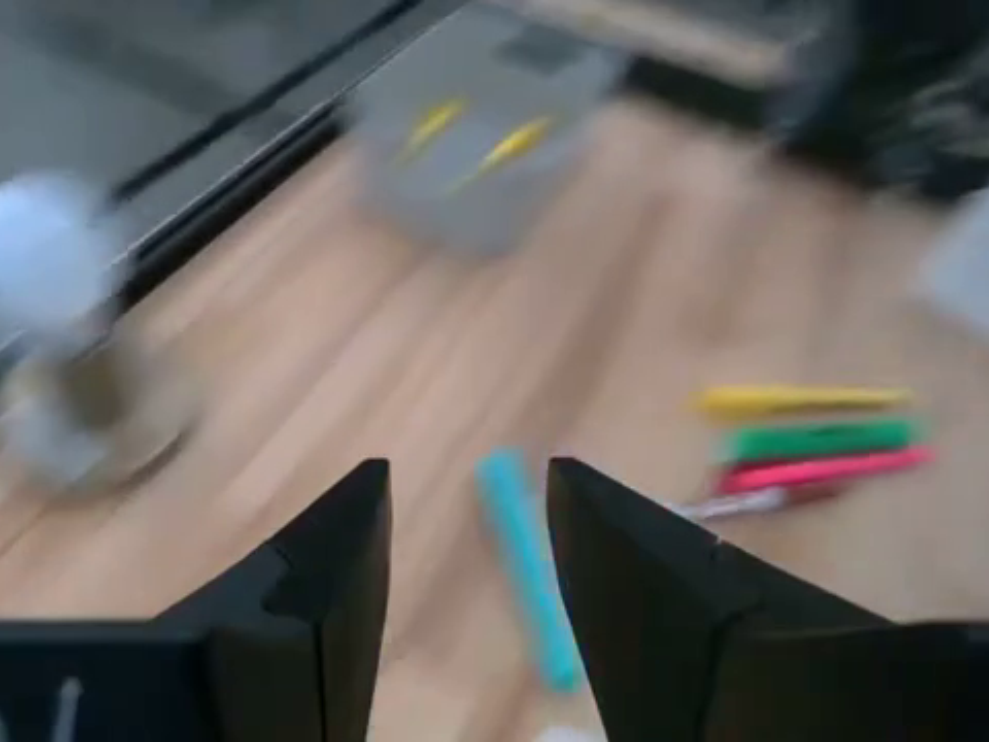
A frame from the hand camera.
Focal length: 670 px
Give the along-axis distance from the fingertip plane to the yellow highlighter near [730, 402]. Looking down the gripper's axis, the fingertips are behind the yellow highlighter near [730, 402] by 28.3 cm.
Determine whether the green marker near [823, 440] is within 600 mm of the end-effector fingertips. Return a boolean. True
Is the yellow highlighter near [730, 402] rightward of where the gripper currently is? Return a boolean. True
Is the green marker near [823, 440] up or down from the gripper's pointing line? To aim directly at the green marker near [823, 440], the end effector must shift, in its own frame, down.
